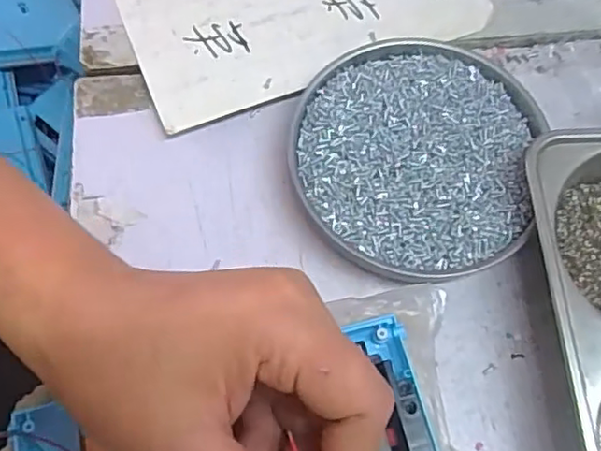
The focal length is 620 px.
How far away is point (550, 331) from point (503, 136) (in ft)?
0.347

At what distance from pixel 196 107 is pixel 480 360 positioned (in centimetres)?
20.2

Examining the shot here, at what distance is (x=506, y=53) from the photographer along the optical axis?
0.370 m

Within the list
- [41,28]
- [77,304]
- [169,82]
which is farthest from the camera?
[41,28]

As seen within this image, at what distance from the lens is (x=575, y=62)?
1.213 feet

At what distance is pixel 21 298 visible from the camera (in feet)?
0.671

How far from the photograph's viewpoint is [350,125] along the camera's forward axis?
13.09 inches

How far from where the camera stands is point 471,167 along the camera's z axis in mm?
325

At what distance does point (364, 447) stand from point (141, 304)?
0.081 meters

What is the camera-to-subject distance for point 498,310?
0.314m

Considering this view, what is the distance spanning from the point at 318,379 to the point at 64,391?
8.2 centimetres

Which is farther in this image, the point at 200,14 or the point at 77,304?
the point at 200,14

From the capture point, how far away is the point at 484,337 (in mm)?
310

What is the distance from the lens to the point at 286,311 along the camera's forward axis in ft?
0.608

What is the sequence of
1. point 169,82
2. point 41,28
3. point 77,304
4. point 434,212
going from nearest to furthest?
point 77,304 < point 434,212 < point 169,82 < point 41,28

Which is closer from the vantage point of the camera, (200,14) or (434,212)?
(434,212)

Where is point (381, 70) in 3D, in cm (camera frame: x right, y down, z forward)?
(4.5, -8.6, 34.4)

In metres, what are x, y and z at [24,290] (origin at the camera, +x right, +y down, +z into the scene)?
(-0.089, 0.021, 0.204)

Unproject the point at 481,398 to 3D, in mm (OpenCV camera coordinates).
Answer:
(89, 84, 299)

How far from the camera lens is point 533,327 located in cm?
31.1

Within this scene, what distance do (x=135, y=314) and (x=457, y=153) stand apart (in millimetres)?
203

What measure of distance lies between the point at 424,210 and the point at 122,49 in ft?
0.647

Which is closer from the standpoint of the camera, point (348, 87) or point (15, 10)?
point (348, 87)
